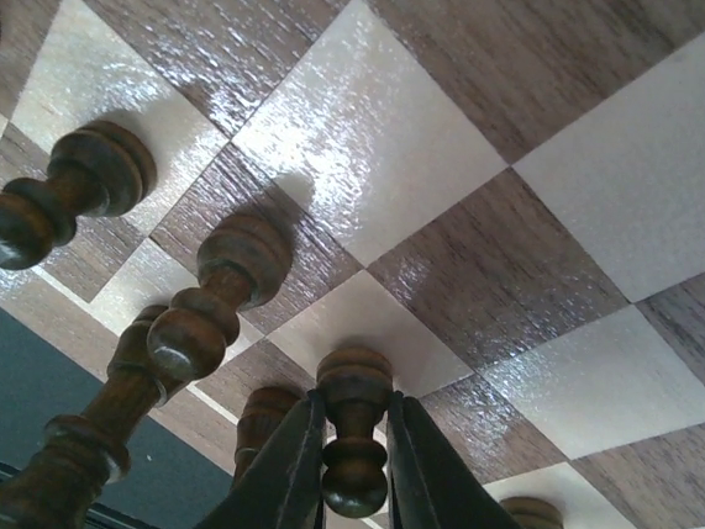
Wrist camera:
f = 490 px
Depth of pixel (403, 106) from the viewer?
66 millimetres
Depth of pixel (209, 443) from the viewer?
131 millimetres
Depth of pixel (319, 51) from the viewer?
64 millimetres
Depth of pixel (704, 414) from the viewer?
85 millimetres
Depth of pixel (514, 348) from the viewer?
87 millimetres
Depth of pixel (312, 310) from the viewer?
93 millimetres
